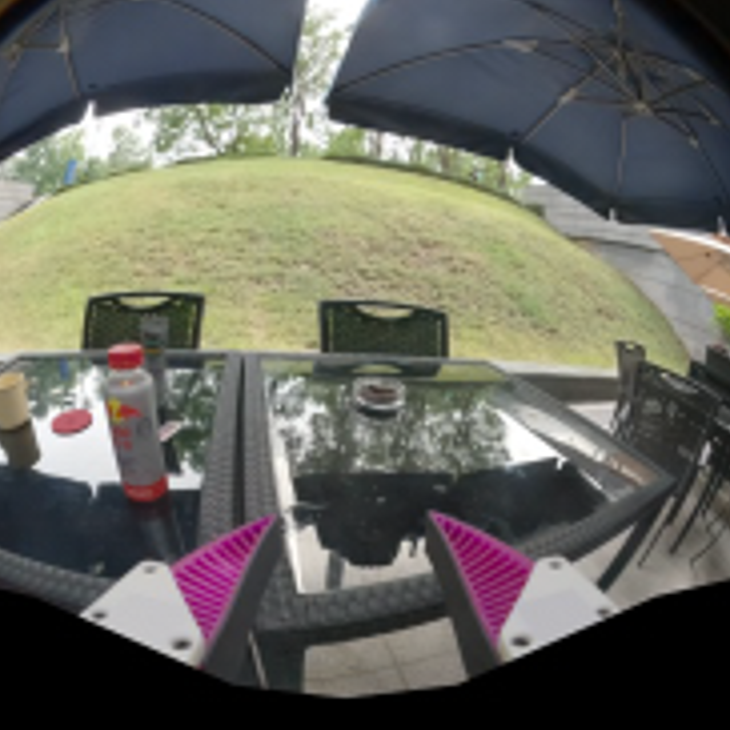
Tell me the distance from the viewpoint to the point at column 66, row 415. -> ~46.0 cm.
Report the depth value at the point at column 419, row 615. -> ~25.5 cm.
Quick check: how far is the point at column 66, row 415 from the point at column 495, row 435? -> ~81.5 cm.
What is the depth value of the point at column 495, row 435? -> ~62.8 cm.
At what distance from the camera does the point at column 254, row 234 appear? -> ~368.7 cm.
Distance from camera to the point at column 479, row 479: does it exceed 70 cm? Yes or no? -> No.
